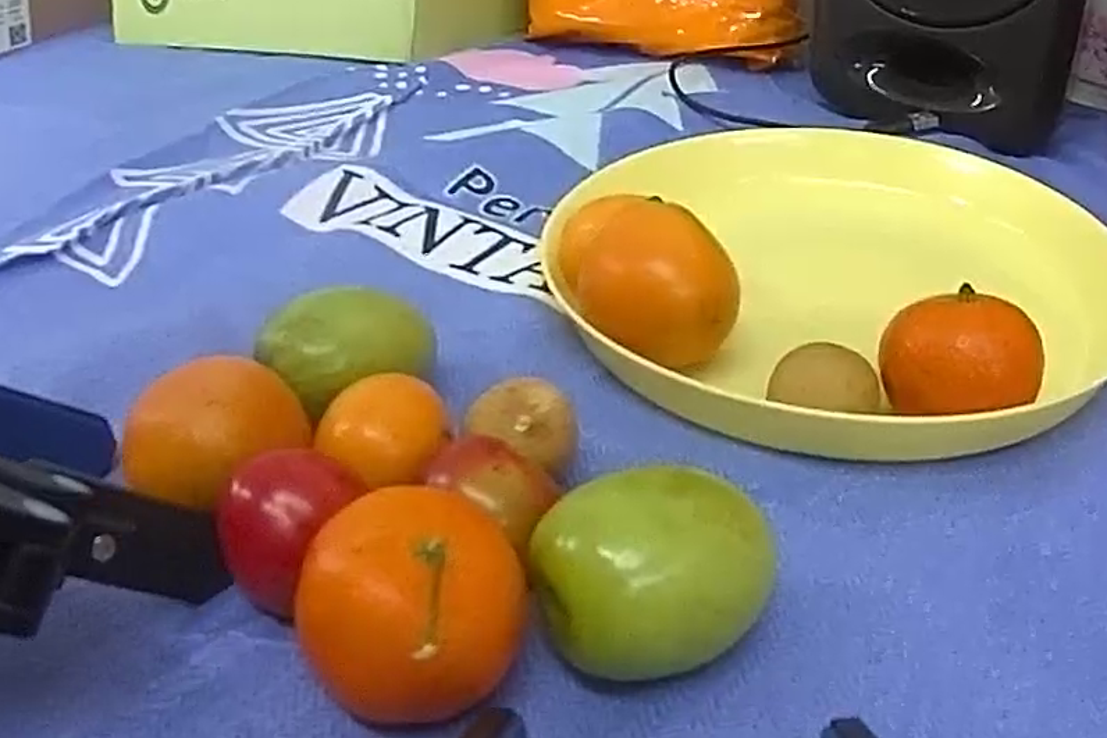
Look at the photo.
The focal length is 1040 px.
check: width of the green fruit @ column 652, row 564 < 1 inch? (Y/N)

N

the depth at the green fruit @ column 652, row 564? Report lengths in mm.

173 millimetres

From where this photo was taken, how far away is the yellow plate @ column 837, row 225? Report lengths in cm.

35 centimetres

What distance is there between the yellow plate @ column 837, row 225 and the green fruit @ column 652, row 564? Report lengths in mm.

214 millimetres

